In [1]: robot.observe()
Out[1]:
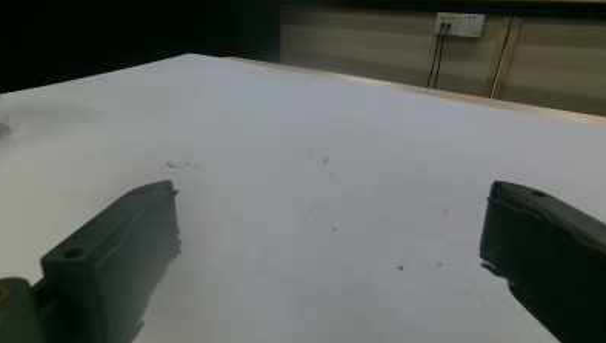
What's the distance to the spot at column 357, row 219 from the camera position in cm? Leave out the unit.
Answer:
22.0
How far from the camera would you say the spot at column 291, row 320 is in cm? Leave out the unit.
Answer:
15.7
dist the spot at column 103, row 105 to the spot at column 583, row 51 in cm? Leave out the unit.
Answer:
147.2
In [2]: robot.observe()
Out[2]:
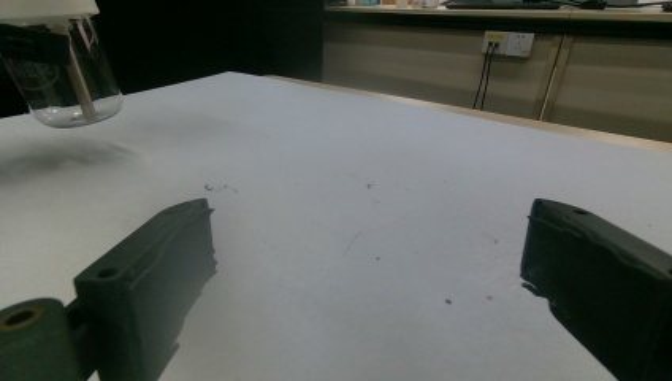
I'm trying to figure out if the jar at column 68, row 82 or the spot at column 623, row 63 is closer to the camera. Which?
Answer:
jar at column 68, row 82
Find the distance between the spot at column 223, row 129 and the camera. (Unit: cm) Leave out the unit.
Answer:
40.4
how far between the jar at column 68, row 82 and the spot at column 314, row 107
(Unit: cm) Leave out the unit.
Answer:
26.9
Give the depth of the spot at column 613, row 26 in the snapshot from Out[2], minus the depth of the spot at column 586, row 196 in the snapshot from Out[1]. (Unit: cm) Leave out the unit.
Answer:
88.2
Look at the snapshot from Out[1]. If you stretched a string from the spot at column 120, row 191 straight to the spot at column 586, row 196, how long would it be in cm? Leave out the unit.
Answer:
34.2
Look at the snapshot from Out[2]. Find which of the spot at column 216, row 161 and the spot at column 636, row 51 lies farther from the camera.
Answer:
spot at column 636, row 51
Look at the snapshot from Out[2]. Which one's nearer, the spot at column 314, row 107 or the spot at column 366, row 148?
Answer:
spot at column 366, row 148
